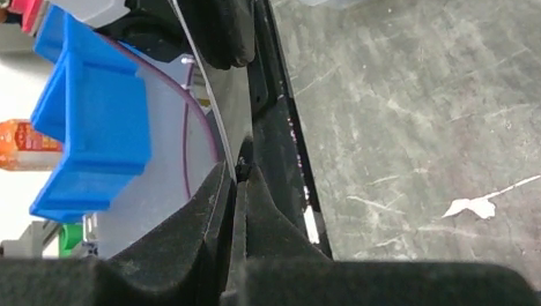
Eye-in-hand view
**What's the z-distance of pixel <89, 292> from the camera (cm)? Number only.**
3.3

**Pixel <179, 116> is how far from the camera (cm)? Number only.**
61.4

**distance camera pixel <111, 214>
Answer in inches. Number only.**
30.5

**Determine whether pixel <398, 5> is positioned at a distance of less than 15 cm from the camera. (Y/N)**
N

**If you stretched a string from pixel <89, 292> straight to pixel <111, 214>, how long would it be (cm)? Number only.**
78.2

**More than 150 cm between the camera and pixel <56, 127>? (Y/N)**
N

